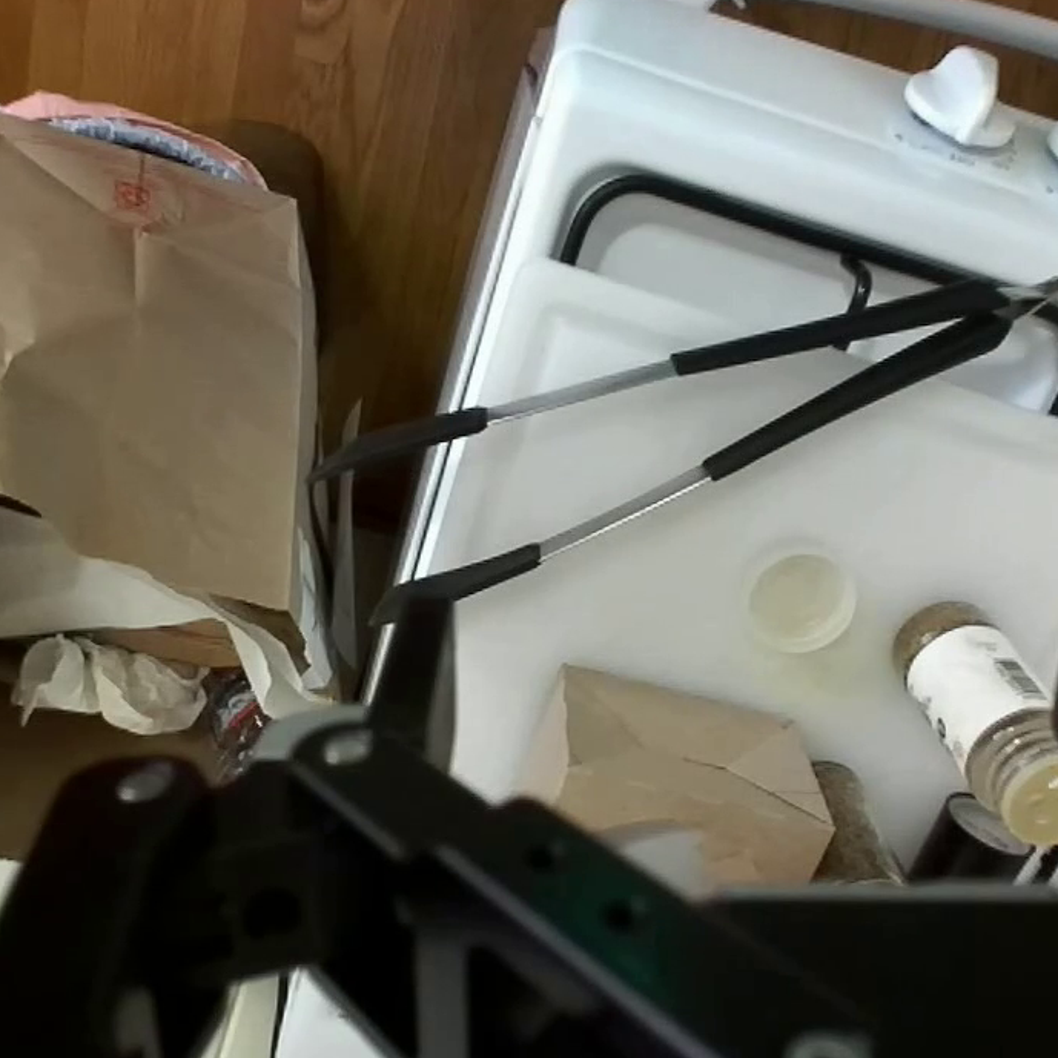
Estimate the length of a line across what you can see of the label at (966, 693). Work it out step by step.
Actual size ~ 4.1 cm
Opposite edges: (929, 720), (1018, 657)
Size in the image = sqrt((1018 - 929)**2 + (720 - 657)**2) = 109 px
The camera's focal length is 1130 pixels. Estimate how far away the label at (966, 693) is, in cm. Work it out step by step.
Depth = focal length * actual size / size in the image = 1130 * 4.1 / 109 = 42.5 cm
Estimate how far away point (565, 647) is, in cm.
48.0
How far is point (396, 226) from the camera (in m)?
1.300
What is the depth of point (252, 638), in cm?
61.7
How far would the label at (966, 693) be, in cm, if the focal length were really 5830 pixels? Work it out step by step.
Depth = focal length * actual size / size in the image = 5830 * 4.1 / 109 = 219.3 cm
